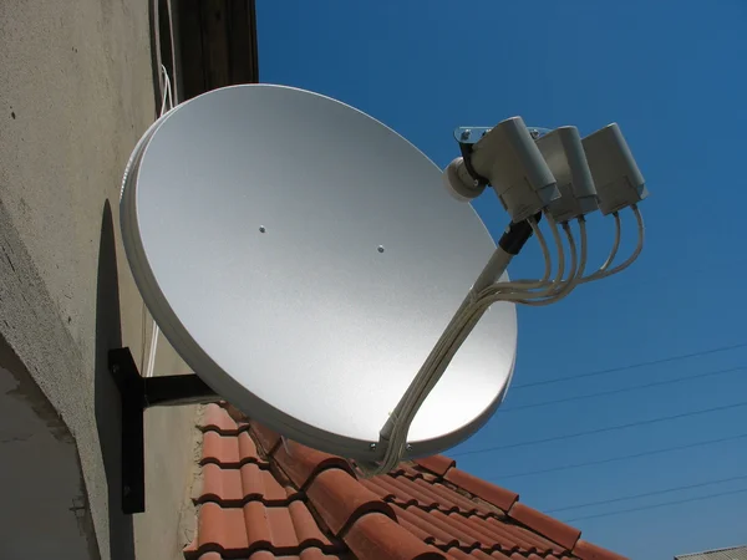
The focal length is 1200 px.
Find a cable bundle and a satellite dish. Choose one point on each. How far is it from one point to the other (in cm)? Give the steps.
Cable bundle: pixel (477, 311), depth ≈ 227.9 cm
Satellite dish: pixel (311, 268), depth ≈ 268.0 cm
Gap in the image plane ≈ 34.6 cm
Depth gap = 268.0 - 227.9 = 40.1 cm
Total distance = √(gap in the image plane² + depth gap²) = √(34.6² + 40.1²) = 53.0 cm
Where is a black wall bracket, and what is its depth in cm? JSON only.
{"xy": [135, 418], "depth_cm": 246.5}
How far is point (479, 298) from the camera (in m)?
2.26
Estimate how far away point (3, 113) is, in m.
1.96
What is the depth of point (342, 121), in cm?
287.3
